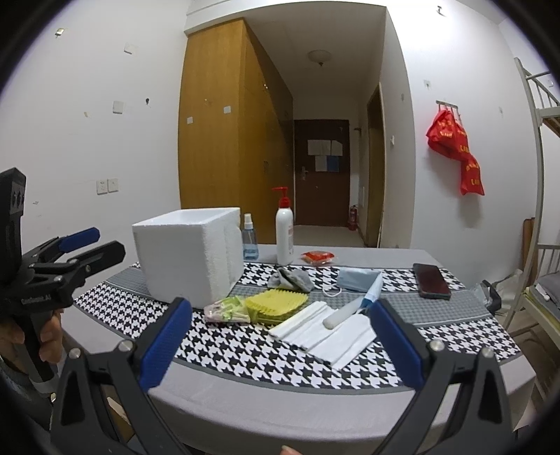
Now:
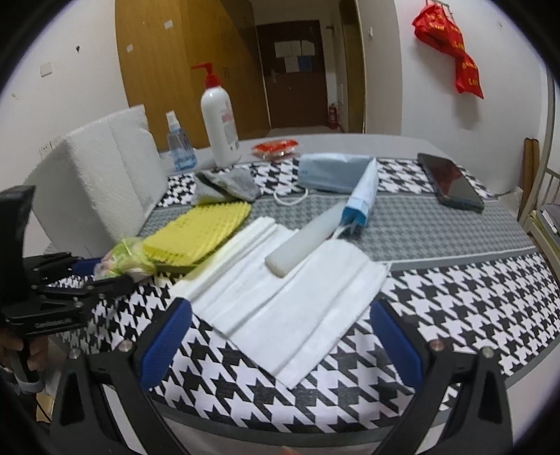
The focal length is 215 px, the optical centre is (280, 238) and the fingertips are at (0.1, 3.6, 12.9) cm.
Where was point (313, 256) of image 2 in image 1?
[347, 320]
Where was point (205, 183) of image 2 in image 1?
[282, 276]
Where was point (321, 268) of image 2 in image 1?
[351, 325]
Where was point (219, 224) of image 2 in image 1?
[294, 301]
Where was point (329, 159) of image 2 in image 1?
[356, 271]
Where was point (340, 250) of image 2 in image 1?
[360, 318]
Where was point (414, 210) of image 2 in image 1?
[402, 301]
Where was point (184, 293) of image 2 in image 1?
[280, 332]
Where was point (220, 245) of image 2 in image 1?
[294, 311]
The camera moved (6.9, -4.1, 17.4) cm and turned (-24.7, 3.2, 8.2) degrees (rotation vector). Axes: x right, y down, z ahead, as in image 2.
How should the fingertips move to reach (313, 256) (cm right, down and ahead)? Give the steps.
Match in image 1: (347, 320)
Lens distortion: too large to triangulate
Depth by eye ≈ 16.8 cm
Right of the camera = (x - centre x) × depth / focal length = (313 - 280) × 16.8 / 215 = 2.6 cm
Down from the camera = (y - centre y) × depth / focal length = (256 - 238) × 16.8 / 215 = 1.4 cm
Offset = (right, down, depth) - fingertips = (2.6, 1.4, 16.8) - (0.1, 3.6, 12.9) = (2.5, -2.2, 3.9) cm
Would the fingertips close on that exact spot? no
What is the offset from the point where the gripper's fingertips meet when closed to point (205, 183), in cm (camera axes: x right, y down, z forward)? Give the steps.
Match in image 1: (282, 276)
Lens distortion: too large to triangulate
Depth by eye ≈ 23.7 cm
Right of the camera ≈ -8.9 cm
Down from the camera ≈ -6.4 cm
Offset = (right, down, depth) - fingertips = (-8.9, -6.4, 23.7) - (0.1, 3.6, 12.9) = (-9.0, -10.0, 10.8) cm
Would the fingertips close on that exact spot? no
